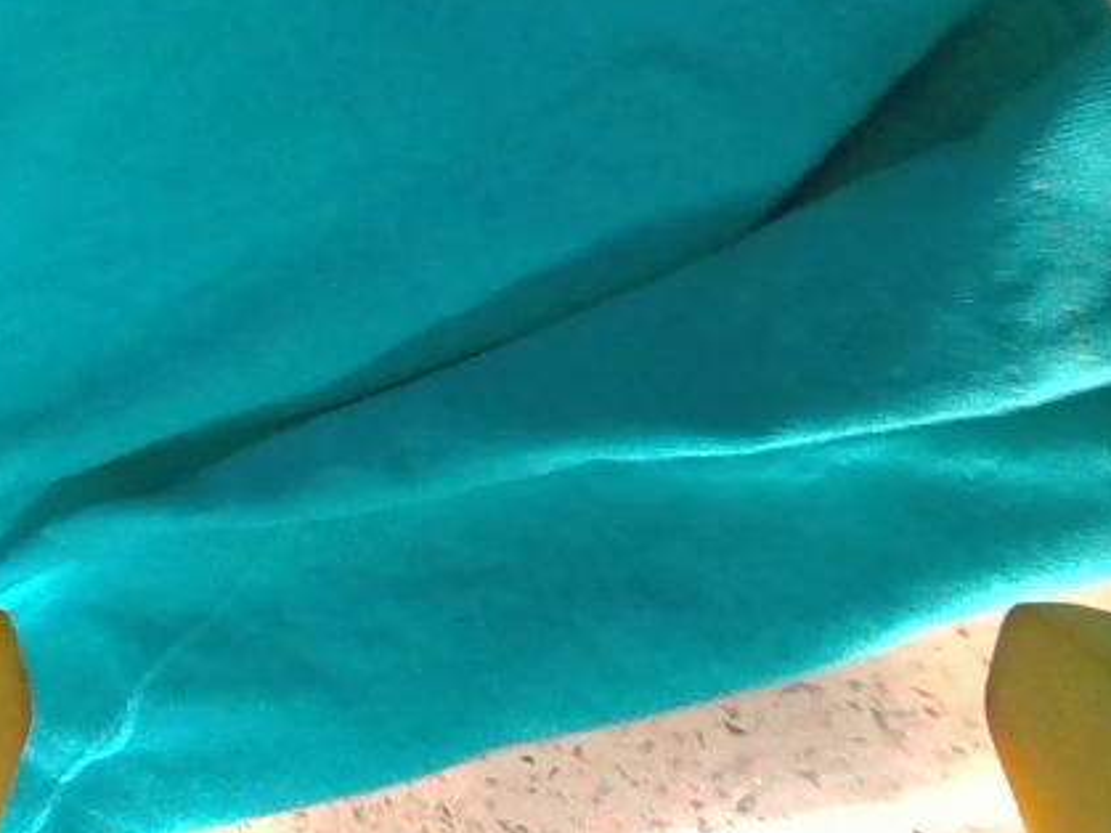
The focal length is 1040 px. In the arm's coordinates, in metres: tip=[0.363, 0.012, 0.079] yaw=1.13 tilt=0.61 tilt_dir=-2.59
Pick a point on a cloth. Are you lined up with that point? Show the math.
Cloth: pixel (452, 213)
Where the gripper would land if it went straight down: (731, 461)
Offset right in the picture ≈ -0.046 m
Offset up in the picture ≈ 0.034 m
Picture right, in the arm's axes = (cos(yaw), sin(yaw)) = (cos(1.13), sin(1.13)) = (0.427, 0.904)
Picture up, in the arm's axes = (-sin(yaw), cos(yaw)) = (-0.904, 0.427)
Move = offset right · picture right + offset up · picture up = -0.046 · (0.427, 0.904) + 0.034 · (-0.904, 0.427) = (-0.050, -0.027) m
New position = tip + move = (0.363, 0.012) + (-0.050, -0.027) = (0.313, -0.015) m
Distance to move = √((-0.050)² + (-0.027)²) = 0.057 m
Lined up (within 0.02 m)? 0.057 ≥ 0.02, so no
